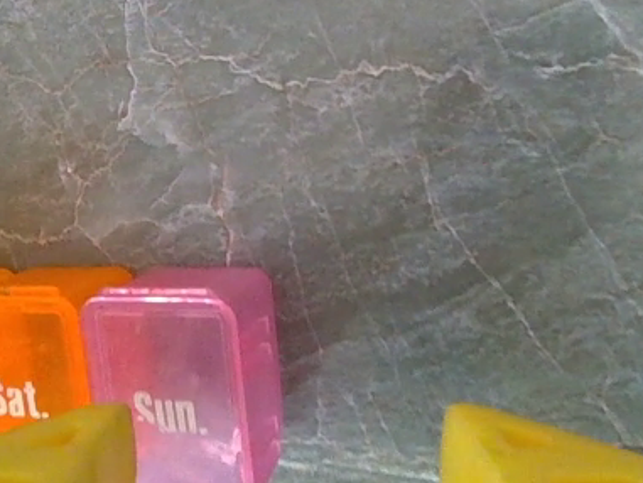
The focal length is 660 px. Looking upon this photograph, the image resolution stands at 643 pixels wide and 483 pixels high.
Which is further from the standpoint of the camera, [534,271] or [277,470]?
[277,470]

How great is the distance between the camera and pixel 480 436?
0.082 metres

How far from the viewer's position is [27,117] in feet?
0.427

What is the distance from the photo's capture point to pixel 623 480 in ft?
0.242

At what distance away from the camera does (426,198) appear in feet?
0.369

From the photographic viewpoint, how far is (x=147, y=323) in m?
0.106

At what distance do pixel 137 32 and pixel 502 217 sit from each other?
7.4cm

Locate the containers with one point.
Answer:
[78, 396]

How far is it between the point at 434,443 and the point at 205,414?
4.2cm

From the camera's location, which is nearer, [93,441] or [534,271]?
[93,441]

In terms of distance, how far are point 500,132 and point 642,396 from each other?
48mm

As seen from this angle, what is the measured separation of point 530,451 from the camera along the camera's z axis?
79 mm

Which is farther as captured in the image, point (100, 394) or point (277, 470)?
point (277, 470)

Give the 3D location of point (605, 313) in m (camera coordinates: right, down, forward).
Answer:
(0.045, 0.011, 0.109)

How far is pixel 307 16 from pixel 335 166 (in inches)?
1.04

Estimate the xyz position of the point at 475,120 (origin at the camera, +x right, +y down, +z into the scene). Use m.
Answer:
(0.025, -0.020, 0.107)

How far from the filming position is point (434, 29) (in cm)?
10.6

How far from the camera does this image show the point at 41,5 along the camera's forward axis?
0.406ft
